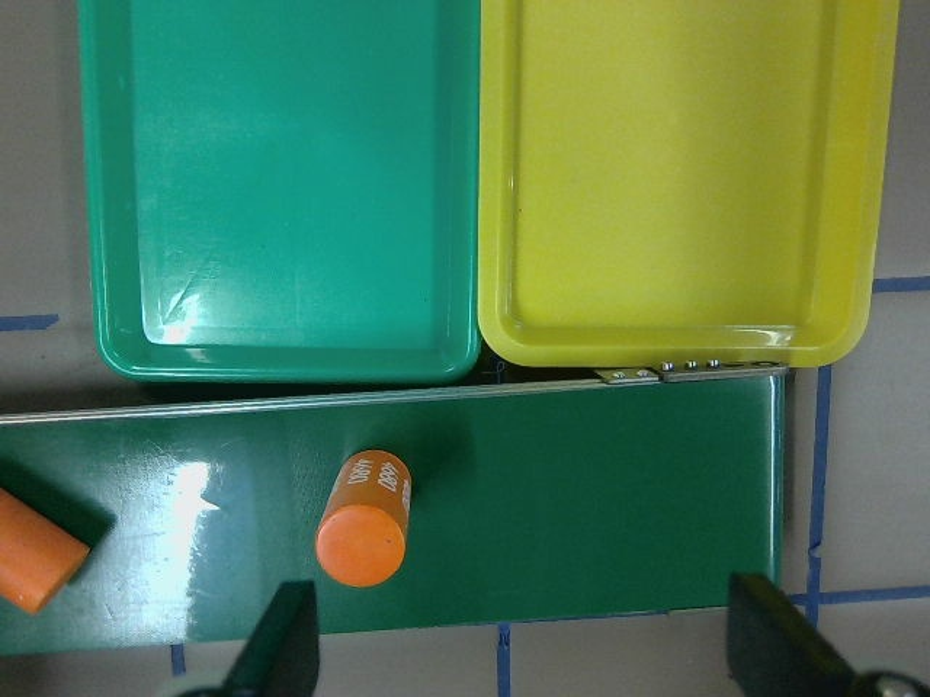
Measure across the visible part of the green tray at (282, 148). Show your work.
Actual size ≈ 24.8 cm
Edges: (89, 190), (475, 190)
Size in pixels = 475 - 89 = 386 px
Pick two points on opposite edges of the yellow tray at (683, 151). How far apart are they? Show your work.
Actual size ≈ 26.2 cm
Edges: (481, 182), (881, 182)
Size in pixels = 881 - 481 = 400 px
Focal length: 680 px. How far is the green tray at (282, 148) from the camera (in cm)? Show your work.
Depth = focal length * actual size / size in pixels = 680 * 24.8 / 386 = 43.7 cm
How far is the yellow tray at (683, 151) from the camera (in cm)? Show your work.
Depth = focal length * actual size / size in pixels = 680 * 26.2 / 400 = 44.5 cm
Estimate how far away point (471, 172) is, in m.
0.440
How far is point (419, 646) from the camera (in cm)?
50.9
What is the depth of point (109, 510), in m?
0.412
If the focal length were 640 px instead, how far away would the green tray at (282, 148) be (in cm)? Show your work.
Depth = focal length * actual size / size in pixels = 640 * 24.8 / 386 = 41.1 cm
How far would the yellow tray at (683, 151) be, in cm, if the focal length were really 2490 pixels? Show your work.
Depth = focal length * actual size / size in pixels = 2490 * 26.2 / 400 = 163.1 cm
